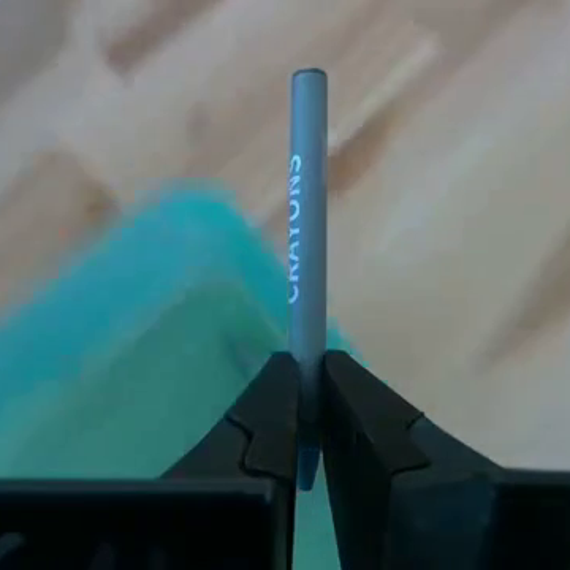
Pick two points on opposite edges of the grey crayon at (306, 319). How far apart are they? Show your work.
True size ≈ 7.9 cm
Edges: (305, 490), (308, 70)
Size in the image = √((308 − 305)² + (490 − 70)²) = 420 px
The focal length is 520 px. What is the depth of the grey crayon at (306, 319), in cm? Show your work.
Depth = focal length × true size / size in the image = 520 × 7.9 / 420 = 9.8 cm
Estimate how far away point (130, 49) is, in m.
0.229
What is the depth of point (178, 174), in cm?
21.9
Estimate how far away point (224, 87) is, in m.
0.226
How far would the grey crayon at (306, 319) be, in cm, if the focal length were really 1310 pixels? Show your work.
Depth = focal length × true size / size in the image = 1310 × 7.9 / 420 = 24.6 cm
